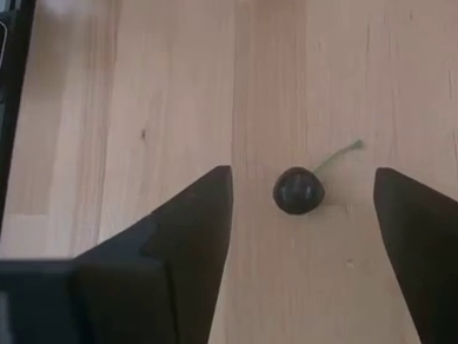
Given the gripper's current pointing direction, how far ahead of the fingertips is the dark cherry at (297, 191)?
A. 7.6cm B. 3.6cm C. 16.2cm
A. 7.6cm
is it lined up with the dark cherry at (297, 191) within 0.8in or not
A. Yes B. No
B. No
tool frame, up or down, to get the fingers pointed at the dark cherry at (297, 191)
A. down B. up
A. down
